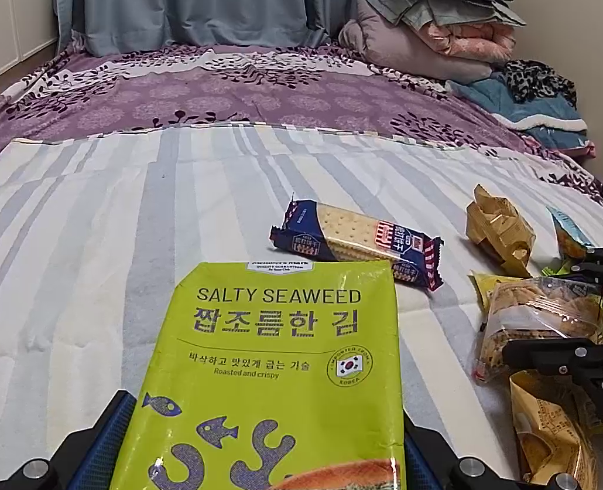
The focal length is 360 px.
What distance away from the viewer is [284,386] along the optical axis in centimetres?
10.1

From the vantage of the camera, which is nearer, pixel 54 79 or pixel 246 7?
pixel 54 79

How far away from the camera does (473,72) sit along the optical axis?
1.233 m

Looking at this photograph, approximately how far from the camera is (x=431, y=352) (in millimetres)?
200

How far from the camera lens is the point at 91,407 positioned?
13.7 cm

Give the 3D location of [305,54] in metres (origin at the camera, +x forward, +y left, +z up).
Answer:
(1.218, -0.038, 0.716)

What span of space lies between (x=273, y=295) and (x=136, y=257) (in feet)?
0.477

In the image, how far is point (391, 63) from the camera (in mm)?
1238

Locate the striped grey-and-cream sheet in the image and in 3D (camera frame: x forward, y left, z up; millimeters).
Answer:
(9, 281), at (194, 206, -18)

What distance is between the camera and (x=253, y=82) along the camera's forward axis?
86.2 centimetres

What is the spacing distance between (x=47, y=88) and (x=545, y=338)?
1.156 metres

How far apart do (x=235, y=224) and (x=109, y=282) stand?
0.108 m

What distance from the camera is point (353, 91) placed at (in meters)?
0.932

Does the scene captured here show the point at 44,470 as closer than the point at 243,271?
Yes

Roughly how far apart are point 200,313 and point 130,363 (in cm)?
7.3

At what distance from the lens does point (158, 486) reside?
0.072 meters

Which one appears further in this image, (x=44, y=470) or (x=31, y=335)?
(x=31, y=335)

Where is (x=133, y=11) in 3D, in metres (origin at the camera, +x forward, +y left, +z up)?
(1.017, 0.558, 0.890)
